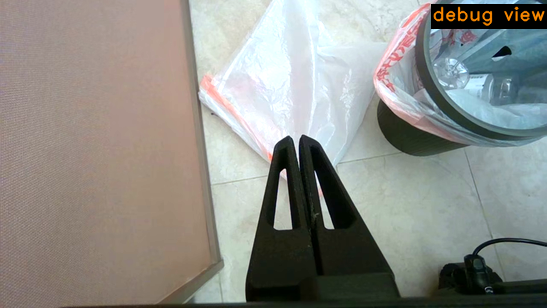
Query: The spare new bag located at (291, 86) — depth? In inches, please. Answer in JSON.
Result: {"estimate_in": 25.7}
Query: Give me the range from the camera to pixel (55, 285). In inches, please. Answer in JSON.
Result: {"estimate_in": 9.4}
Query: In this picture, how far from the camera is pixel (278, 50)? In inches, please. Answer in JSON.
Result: {"estimate_in": 25.6}
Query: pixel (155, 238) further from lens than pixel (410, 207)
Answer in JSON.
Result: {"estimate": false}
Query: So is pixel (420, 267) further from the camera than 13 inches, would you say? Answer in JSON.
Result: {"estimate": true}
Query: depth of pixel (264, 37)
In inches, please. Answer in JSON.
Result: {"estimate_in": 25.7}
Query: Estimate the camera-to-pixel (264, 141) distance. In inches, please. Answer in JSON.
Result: {"estimate_in": 25.4}
